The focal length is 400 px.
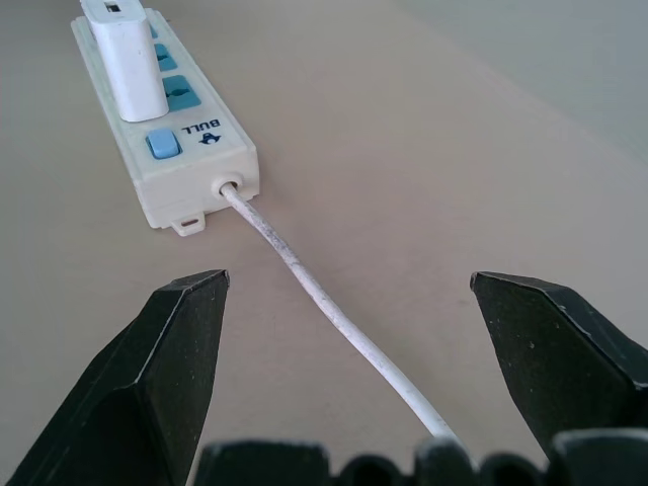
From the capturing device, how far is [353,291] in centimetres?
18.1

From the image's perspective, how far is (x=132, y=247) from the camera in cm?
18.7

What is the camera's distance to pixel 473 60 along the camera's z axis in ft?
1.120

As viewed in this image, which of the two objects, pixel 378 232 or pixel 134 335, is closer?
pixel 134 335

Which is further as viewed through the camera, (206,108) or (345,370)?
(206,108)

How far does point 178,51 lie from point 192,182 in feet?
0.360

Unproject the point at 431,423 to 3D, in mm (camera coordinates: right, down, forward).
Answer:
(36, 57, 126)

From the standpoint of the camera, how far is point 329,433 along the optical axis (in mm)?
140

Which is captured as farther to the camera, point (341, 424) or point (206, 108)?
point (206, 108)

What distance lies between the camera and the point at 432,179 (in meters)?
0.237

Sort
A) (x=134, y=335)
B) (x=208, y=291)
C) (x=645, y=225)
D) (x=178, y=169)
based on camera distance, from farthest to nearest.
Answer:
(x=645, y=225), (x=178, y=169), (x=208, y=291), (x=134, y=335)

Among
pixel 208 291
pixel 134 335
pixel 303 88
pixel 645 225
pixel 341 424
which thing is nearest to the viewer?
pixel 134 335

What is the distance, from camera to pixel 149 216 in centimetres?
18.7

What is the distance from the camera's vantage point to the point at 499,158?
25.6 centimetres

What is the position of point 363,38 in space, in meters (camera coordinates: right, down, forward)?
(0.040, -0.178, 0.348)

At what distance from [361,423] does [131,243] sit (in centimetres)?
13.1

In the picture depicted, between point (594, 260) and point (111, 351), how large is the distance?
0.753 ft

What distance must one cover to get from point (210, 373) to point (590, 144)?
0.987ft

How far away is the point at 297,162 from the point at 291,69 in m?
0.109

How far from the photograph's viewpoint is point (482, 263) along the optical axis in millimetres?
200

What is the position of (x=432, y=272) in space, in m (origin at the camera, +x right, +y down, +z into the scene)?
(0.055, 0.014, 0.193)

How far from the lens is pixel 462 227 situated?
0.705 ft

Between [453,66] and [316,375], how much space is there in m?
0.289
